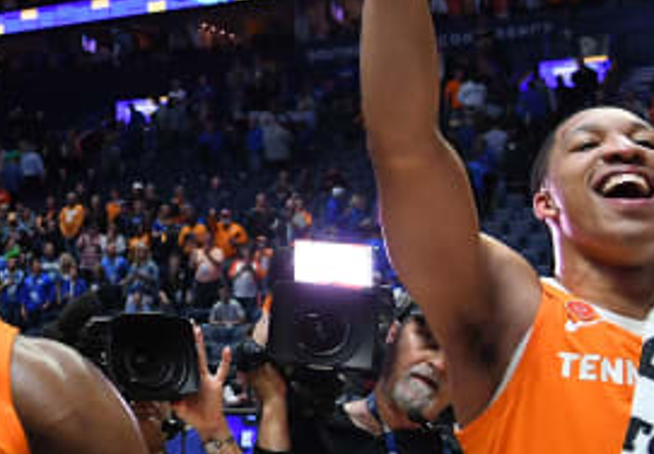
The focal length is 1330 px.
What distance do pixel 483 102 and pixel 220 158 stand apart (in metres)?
4.35

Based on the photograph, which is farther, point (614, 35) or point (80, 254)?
point (614, 35)

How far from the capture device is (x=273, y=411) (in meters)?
3.10

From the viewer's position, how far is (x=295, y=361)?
2942 mm

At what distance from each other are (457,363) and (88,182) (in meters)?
20.1

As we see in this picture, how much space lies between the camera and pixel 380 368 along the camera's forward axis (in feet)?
9.95

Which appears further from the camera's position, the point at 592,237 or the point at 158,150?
the point at 158,150

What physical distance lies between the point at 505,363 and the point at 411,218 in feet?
1.10

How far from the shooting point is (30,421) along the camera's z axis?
178 cm

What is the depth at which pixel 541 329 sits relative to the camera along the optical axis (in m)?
2.46

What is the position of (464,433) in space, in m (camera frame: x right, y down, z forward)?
(0.24, 0.37, 2.48)

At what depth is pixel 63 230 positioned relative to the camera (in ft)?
59.4

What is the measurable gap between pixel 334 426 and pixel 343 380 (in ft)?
0.46

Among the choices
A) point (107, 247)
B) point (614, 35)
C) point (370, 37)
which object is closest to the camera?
point (370, 37)

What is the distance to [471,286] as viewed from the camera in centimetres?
241

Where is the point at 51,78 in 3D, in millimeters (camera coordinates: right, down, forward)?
(-5459, -2955, 26054)

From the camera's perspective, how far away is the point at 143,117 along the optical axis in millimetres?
23458

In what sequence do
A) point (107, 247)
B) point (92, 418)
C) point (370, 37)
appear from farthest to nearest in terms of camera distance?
point (107, 247)
point (370, 37)
point (92, 418)

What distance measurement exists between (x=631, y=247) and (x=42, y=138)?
21.6 meters

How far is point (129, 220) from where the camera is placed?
59.1ft

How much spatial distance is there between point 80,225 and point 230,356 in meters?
15.2

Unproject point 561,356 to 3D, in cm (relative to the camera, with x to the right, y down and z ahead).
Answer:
(41, 23, 244)
